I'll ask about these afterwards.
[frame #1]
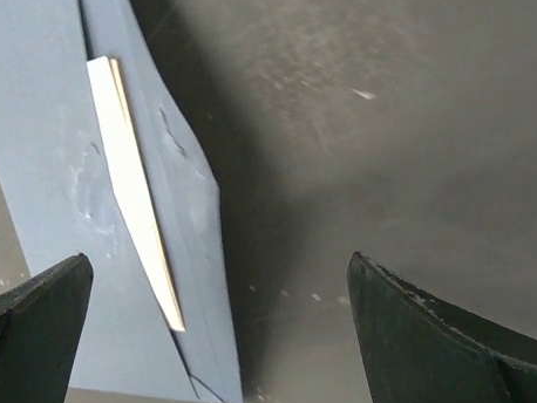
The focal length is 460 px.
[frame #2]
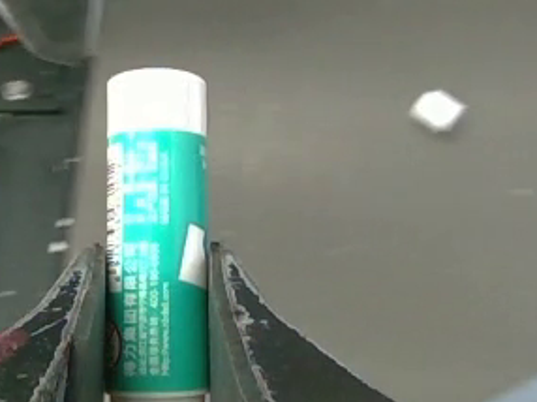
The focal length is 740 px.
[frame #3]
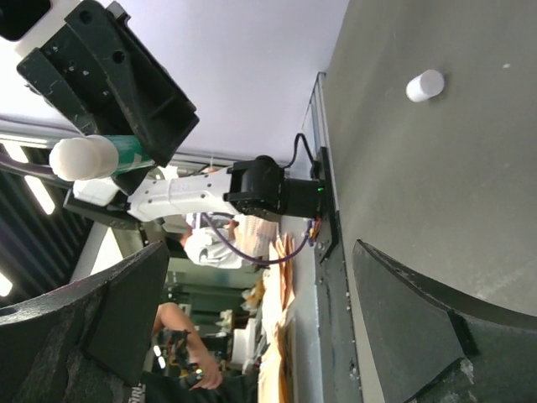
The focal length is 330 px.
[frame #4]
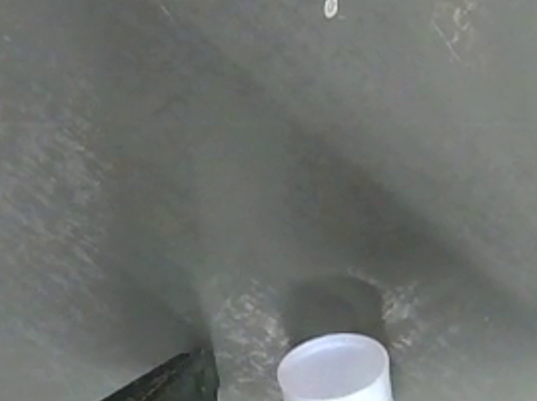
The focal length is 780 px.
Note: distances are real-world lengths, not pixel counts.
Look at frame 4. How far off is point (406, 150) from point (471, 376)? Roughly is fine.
0.05 metres
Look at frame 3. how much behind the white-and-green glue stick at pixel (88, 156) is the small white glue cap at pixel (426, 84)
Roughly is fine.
0.12 metres
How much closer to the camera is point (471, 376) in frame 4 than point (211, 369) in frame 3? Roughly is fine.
0.79 metres
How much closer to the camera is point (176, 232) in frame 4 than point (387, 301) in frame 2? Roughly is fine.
0.31 metres
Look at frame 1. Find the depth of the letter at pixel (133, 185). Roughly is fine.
0.21 metres
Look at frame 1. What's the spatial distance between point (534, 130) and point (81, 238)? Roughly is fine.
0.20 metres
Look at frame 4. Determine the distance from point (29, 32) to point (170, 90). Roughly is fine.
0.02 metres
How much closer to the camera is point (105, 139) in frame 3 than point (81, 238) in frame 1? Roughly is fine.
0.09 metres
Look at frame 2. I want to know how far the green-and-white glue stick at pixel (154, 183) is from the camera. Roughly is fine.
0.13 metres
